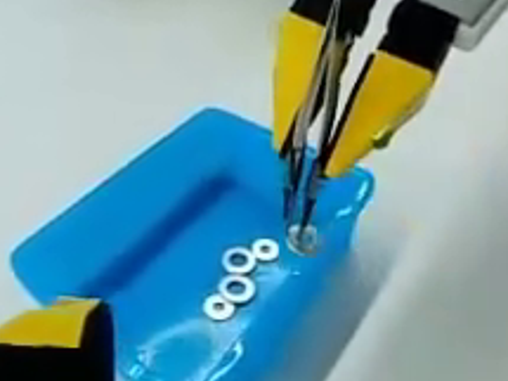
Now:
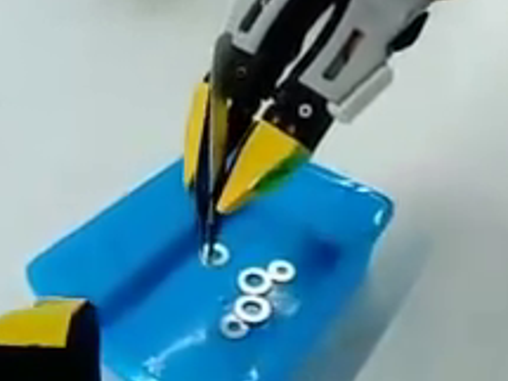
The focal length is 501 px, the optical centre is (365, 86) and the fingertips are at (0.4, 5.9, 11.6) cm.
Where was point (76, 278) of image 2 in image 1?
[62, 265]
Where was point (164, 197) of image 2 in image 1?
[148, 178]
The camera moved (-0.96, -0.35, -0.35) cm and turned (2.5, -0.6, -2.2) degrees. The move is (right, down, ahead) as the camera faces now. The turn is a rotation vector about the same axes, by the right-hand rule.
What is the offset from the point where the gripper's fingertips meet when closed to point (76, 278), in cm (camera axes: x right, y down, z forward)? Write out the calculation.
Match in image 1: (62, 265)
Lens distortion: too large to triangulate
Depth ≈ 21.3 cm
Right of the camera ≈ -14.8 cm
Down from the camera ≈ 9.8 cm
Offset = (right, down, depth) − fingertips = (-14.8, 9.8, 21.3) − (0.4, 5.9, 11.6) = (-15.2, 3.9, 9.7) cm
Between the fingers? no
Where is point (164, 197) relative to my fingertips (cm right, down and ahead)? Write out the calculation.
Match in image 1: (148, 178)
Lens distortion: too large to triangulate
Depth ≈ 26.8 cm
Right of the camera ≈ -11.6 cm
Down from the camera ≈ 6.4 cm
Offset = (right, down, depth) − fingertips = (-11.6, 6.4, 26.8) − (0.4, 5.9, 11.6) = (-12.0, 0.5, 15.2) cm
Between the fingers? no
